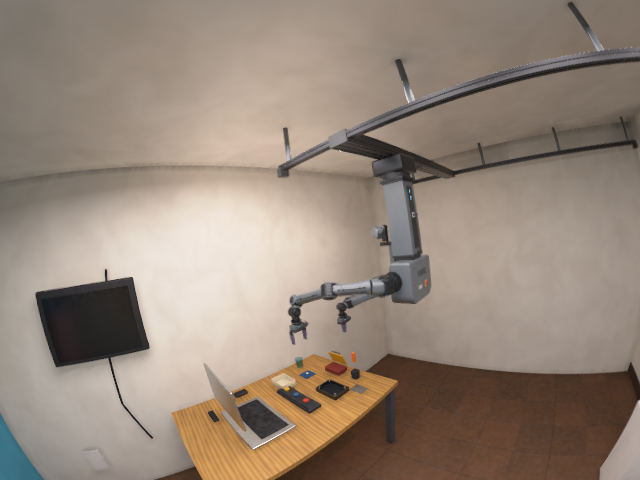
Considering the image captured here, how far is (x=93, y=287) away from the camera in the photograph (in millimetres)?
1161

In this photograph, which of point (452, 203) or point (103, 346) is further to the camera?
point (452, 203)

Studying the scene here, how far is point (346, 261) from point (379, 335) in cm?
130.7

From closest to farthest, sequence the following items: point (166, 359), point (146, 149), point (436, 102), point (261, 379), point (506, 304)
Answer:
point (436, 102)
point (146, 149)
point (166, 359)
point (261, 379)
point (506, 304)

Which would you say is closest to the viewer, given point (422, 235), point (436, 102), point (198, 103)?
point (436, 102)

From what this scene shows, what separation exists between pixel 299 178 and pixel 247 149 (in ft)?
2.97

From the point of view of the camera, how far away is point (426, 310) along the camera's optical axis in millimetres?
2995

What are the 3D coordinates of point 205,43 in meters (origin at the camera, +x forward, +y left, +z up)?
(0.621, 0.406, 0.697)

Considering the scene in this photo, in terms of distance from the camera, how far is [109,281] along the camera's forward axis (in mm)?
1252

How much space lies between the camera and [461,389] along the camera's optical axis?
2.17 m

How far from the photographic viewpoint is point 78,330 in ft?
3.38

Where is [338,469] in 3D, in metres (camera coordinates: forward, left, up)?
(1.461, -0.156, -1.937)

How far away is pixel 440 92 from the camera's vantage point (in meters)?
0.77

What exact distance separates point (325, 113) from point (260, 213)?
117.6cm

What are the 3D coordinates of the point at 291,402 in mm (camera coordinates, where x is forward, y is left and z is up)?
(1603, 217, -1235)

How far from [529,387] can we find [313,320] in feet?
8.70

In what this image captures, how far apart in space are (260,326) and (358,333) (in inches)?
57.07

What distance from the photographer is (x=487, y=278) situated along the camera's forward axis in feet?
7.78

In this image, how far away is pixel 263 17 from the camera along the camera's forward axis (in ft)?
1.86

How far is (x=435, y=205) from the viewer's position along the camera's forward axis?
9.107ft

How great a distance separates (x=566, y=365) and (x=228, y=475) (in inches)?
133.91

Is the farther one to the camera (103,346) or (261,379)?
(261,379)
